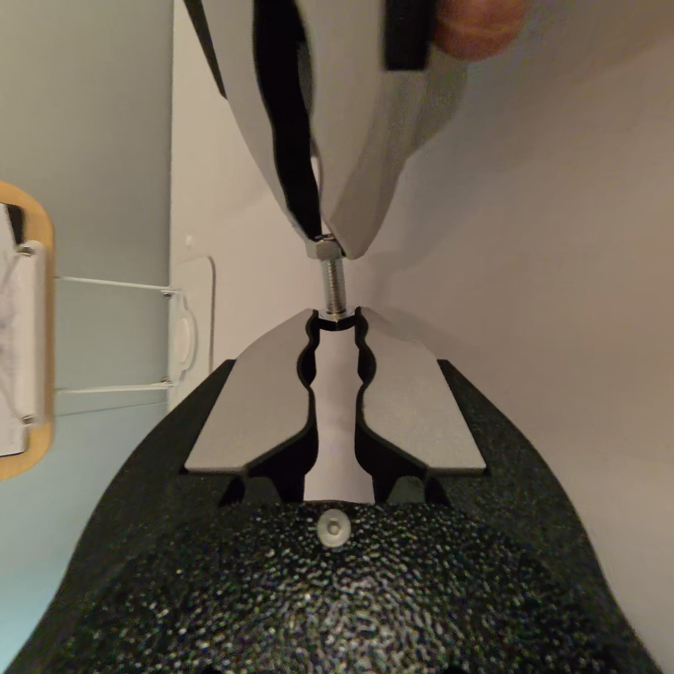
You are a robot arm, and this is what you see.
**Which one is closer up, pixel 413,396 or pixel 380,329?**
pixel 413,396

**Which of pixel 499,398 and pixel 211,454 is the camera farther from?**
pixel 499,398

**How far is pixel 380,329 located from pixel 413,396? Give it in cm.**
3.7 centimeters

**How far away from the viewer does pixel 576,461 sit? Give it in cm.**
10.1 centimeters

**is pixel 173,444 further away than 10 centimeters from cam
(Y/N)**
N

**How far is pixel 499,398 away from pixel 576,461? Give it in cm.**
3.1 centimeters

